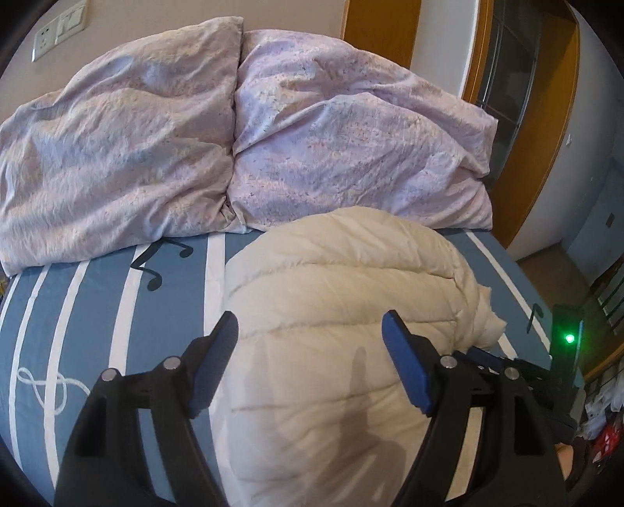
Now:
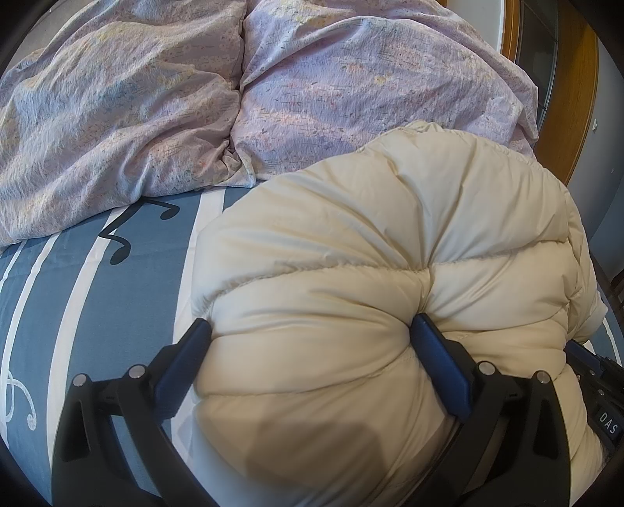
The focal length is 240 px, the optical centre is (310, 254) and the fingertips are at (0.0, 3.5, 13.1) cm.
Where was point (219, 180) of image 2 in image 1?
[220, 228]
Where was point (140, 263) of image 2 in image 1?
[171, 291]
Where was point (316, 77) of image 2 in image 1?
[290, 153]
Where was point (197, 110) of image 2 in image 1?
[203, 176]
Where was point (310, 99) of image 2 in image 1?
[284, 171]
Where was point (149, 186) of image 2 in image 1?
[168, 231]
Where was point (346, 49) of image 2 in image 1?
[311, 131]
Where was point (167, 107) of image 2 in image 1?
[179, 172]
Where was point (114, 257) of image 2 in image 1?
[150, 285]
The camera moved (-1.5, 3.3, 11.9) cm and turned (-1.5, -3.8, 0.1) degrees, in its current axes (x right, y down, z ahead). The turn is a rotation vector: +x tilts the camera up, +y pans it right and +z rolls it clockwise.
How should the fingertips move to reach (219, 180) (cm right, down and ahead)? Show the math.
In image 1: (220, 228)
Lens distortion: too large to triangulate
Estimated depth ≈ 24.7 cm
Right of the camera ≈ -10.2 cm
Down from the camera ≈ -8.3 cm
Offset = (right, down, depth) - fingertips = (-10.2, -8.3, 24.7) - (0.0, 3.5, 13.1) = (-10.2, -11.8, 11.6) cm
Would the fingertips close on that exact spot? no
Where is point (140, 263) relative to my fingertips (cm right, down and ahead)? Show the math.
In image 1: (171, 291)
Lens distortion: too large to triangulate
Estimated depth ≈ 17.3 cm
Right of the camera ≈ -15.0 cm
Down from the camera ≈ 0.8 cm
Offset = (right, down, depth) - fingertips = (-15.0, 0.8, 17.3) - (0.0, 3.5, 13.1) = (-15.0, -2.7, 4.2) cm
Would the fingertips close on that exact spot? no
